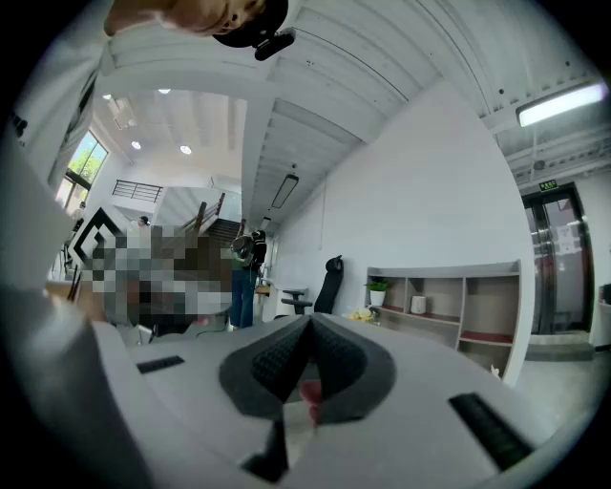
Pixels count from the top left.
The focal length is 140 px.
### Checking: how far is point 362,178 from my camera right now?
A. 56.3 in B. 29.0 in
A. 56.3 in

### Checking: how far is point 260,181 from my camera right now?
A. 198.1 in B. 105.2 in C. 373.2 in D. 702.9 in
B. 105.2 in

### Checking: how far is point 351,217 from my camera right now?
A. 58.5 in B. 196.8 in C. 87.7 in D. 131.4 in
A. 58.5 in

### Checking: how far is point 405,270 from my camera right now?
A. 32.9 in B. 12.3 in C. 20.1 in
A. 32.9 in

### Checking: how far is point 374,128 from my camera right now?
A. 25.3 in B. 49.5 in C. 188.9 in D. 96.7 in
B. 49.5 in

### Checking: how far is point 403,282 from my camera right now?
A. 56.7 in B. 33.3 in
B. 33.3 in

